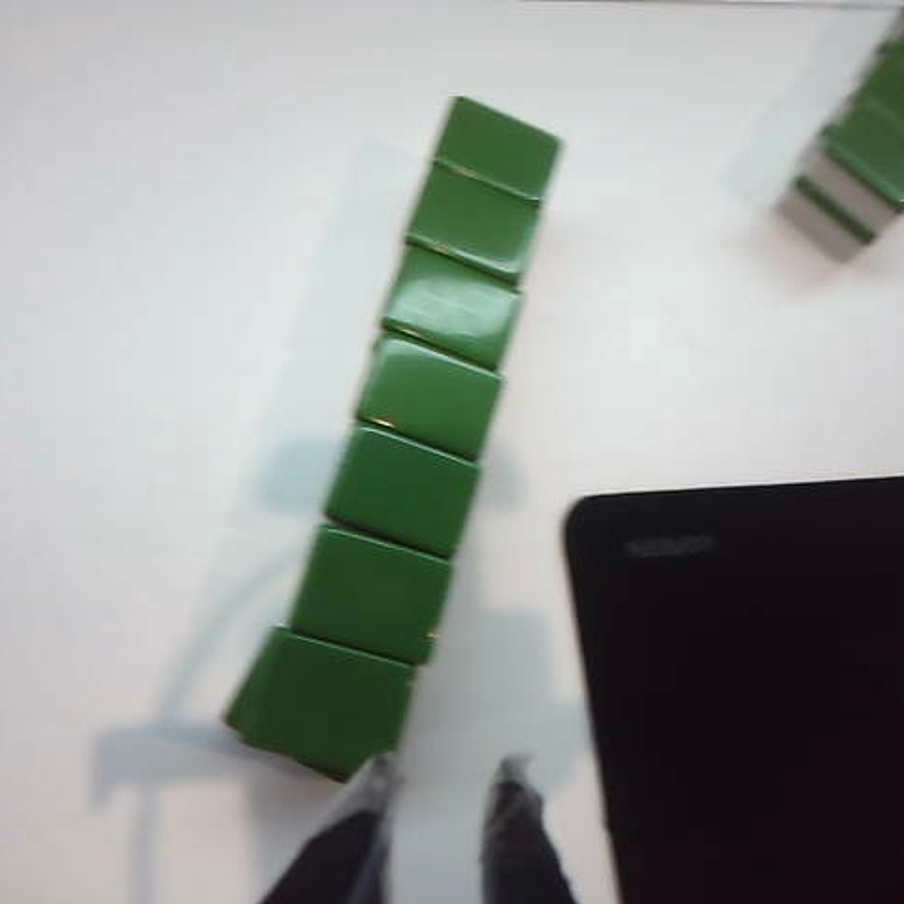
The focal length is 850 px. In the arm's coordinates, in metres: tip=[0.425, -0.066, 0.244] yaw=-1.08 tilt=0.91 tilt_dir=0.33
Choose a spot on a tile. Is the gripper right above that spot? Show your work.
Tile: pixel (326, 705)
Where the gripper would land: (363, 799)
Offset right in the picture ≈ -0.014 m
Offset up in the picture ≈ 0.025 m
Picture right, in the arm's axes = (cos(yaw), sin(yaw)) = (cos(-1.08), sin(-1.08)) = (0.471, -0.882)
Picture up, in the arm's axes = (-sin(yaw), cos(yaw)) = (0.882, 0.471)
Move = offset right × picture right + offset up × picture up = -0.014 × (0.471, -0.882) + 0.025 × (0.882, 0.471) = (0.015, 0.024) m
Goal = tip + move = (0.425, -0.066) + (0.015, 0.024) = (0.440, -0.042) m
Length of the move = √(0.015² + 0.024²) = 0.028 m
Lined up (within 0.02 m)? 0.028 ≥ 0.02, so no
